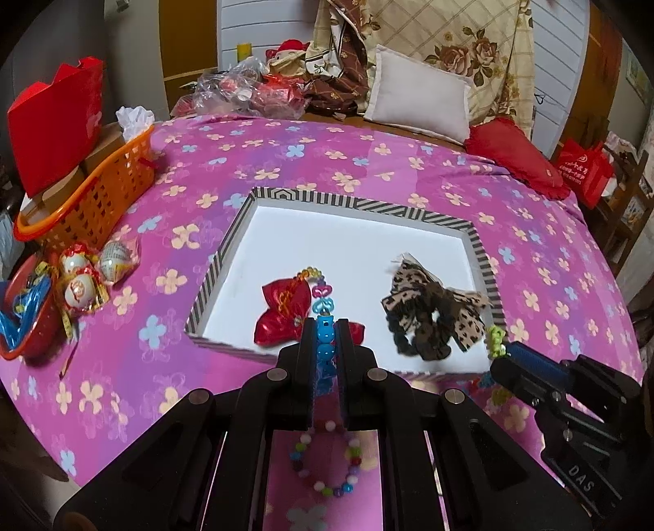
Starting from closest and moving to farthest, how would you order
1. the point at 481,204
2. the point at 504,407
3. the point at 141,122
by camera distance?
1. the point at 504,407
2. the point at 141,122
3. the point at 481,204

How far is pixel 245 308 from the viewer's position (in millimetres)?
259

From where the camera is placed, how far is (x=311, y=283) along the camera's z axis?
0.282 metres

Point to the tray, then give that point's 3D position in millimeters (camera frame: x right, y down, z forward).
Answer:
[229,248], at (-112, -22, 284)

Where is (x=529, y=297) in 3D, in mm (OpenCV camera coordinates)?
(322, 47, 295)

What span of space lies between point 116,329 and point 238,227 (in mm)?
208

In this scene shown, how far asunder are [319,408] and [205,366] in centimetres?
11.7

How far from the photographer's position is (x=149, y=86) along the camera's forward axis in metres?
0.830

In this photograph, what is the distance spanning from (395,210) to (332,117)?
60.8cm

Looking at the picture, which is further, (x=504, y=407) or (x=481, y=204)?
(x=481, y=204)

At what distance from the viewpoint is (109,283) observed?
24.0 cm

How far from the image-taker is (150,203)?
1.202 ft

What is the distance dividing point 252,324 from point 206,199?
0.800ft

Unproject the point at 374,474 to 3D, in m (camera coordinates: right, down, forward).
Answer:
(0.045, 0.183, 0.163)

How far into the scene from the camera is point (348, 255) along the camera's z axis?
1.031 feet

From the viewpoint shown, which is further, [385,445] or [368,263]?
[368,263]

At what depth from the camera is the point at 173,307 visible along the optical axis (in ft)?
0.825

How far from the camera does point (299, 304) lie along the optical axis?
9.52 inches
